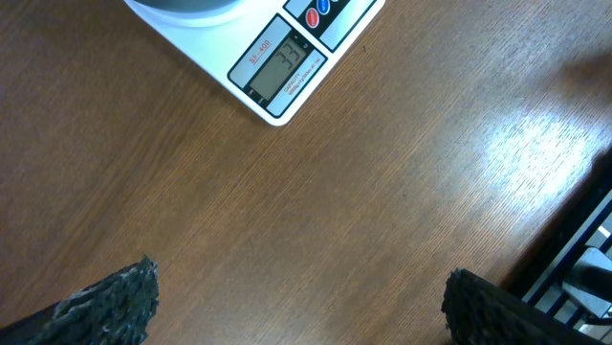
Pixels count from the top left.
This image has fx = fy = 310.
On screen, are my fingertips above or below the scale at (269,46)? below
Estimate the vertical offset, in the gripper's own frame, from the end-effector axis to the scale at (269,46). 0.053 metres up
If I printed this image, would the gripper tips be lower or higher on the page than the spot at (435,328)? higher
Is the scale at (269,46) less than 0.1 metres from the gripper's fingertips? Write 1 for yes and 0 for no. 0
